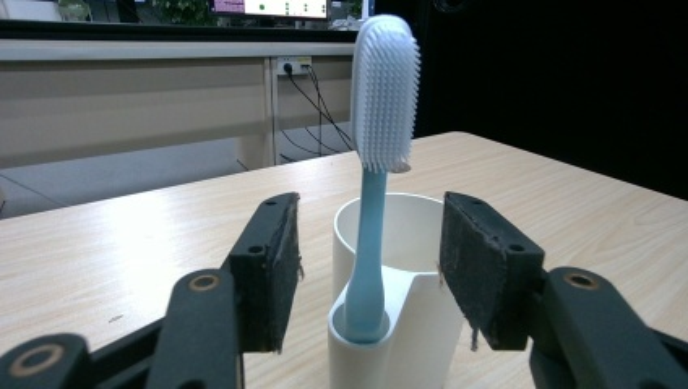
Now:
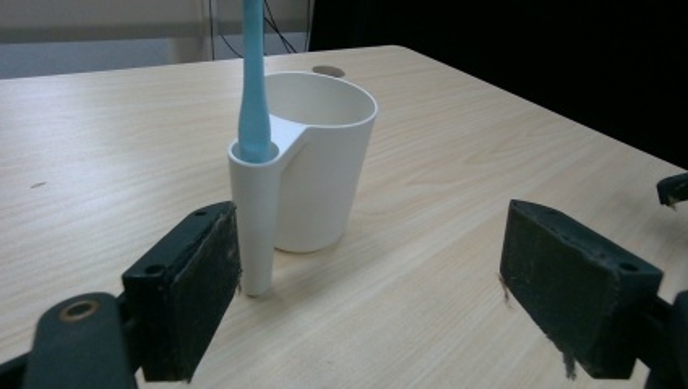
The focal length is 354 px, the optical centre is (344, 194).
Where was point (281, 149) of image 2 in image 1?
[392, 318]
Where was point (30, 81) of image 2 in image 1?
[119, 201]
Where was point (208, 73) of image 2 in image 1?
[277, 178]
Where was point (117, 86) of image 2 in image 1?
[194, 199]
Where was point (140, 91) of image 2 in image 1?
[214, 203]
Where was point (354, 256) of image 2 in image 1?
out of view
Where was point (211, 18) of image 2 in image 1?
[273, 117]
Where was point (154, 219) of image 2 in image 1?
hidden
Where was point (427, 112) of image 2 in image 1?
[508, 204]
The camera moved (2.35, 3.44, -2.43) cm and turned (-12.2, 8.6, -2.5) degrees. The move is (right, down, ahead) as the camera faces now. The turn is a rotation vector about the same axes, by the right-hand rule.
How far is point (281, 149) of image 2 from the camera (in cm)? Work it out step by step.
Same point in image 1: (392, 318)
Lens distortion: small
Without the rotation = (392, 318) rotated by (12.2, -8.6, 2.5) degrees = (334, 238)
Parallax in y = 238 - 149 = 89 px
Pixels from centre = 238 - 194 = 44 px
Depth = (focal length × move down - pixels from centre × move ahead) / parallax = (354 × 3.44 - 44 × (-2.43)) / 89 = (1217.76 - (-106.92)) / 89 = 1324.68 / 89 = 14.9 cm
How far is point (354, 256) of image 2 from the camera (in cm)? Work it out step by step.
Same point in image 1: out of view, so can't triangulate
Estimated depth ≈ 24.1 cm
